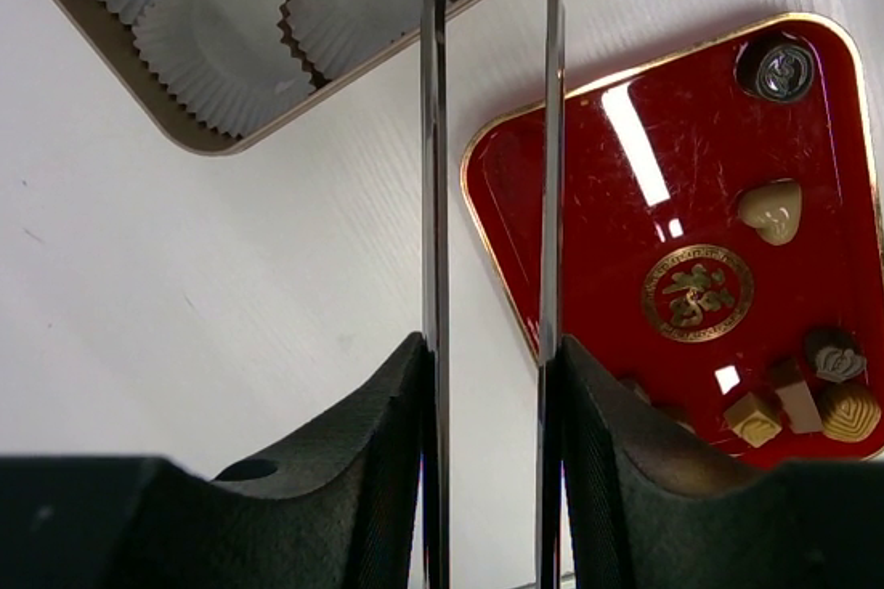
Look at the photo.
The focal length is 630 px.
(1) In standard image coordinates, is the x value of the tray at [673, 135] greater than half the image width?
Solution: Yes
(2) Is the strip of image to the left of the tan heart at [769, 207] narrower than the strip to its right?
Solution: No
(3) Want the tan heart closer to the image centre? Push it from which side, left or right?
Solution: Right
